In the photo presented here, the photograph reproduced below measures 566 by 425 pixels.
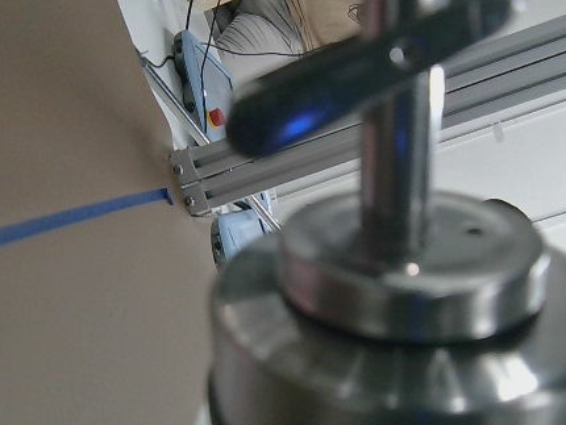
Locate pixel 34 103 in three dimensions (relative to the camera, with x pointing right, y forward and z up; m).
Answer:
(-0.173, 0.441, 0.076)

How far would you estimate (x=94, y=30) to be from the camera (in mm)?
564

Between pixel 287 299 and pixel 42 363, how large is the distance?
0.245 m

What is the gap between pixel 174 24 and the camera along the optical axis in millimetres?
1100

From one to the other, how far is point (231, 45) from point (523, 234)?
1331 mm

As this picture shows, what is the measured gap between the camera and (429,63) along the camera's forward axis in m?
0.144

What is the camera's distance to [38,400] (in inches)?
13.60

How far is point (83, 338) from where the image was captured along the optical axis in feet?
1.318

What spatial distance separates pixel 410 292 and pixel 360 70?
0.178 ft

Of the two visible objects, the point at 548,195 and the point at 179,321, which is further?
the point at 548,195

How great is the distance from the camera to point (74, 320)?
0.399 m

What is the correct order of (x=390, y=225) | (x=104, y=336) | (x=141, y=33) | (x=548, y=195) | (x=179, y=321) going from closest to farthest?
(x=390, y=225) → (x=104, y=336) → (x=179, y=321) → (x=141, y=33) → (x=548, y=195)

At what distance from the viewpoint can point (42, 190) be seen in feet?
1.362

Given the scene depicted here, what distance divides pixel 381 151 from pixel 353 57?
2.7cm

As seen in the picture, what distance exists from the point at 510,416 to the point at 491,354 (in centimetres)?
1.6

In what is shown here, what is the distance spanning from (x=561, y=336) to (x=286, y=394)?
0.076 m

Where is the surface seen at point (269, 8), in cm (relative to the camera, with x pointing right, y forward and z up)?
(-3.3, 154.7, 50.7)

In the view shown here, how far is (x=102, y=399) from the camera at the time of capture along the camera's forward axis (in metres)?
0.398

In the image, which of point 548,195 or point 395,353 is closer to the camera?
point 395,353

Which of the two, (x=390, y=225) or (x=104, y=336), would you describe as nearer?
(x=390, y=225)

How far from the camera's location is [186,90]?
1.024 metres

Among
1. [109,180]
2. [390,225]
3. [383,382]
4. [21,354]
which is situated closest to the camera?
[383,382]

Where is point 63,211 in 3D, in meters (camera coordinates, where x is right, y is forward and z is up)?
(-0.150, 0.429, 0.001)
